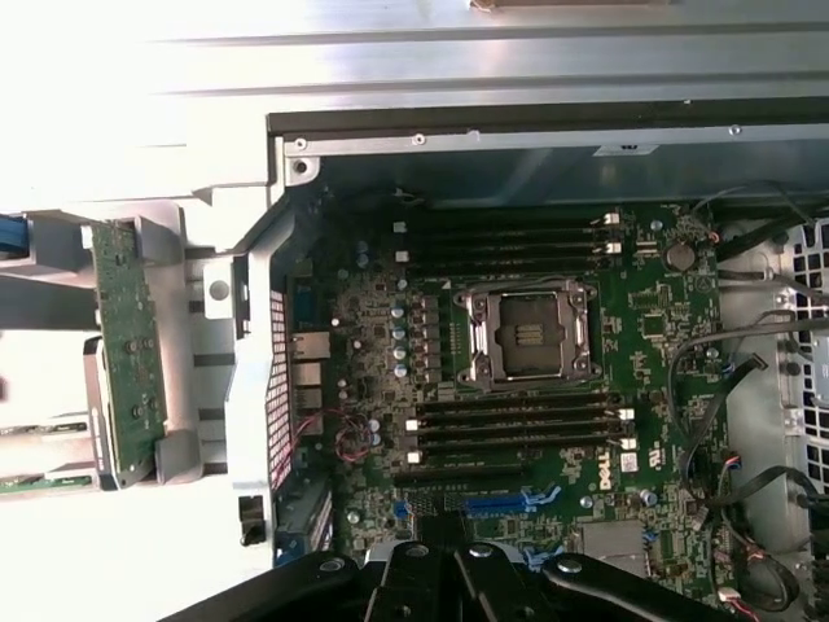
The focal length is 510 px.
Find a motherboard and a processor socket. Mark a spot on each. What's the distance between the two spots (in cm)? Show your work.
Motherboard: pixel (487, 385), depth ≈ 36.0 cm
Processor socket: pixel (527, 331), depth ≈ 36.1 cm
Offset in the image plane ≈ 4.8 cm
Depth offset = 36.1 - 36.0 = 0.1 cm
Total distance = √(offset in the image plane² + depth offset²) = √(4.8² + 0.1²) = 4.8 cm
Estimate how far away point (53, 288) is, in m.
0.320
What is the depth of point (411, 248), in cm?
35.7
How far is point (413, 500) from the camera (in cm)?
35.6
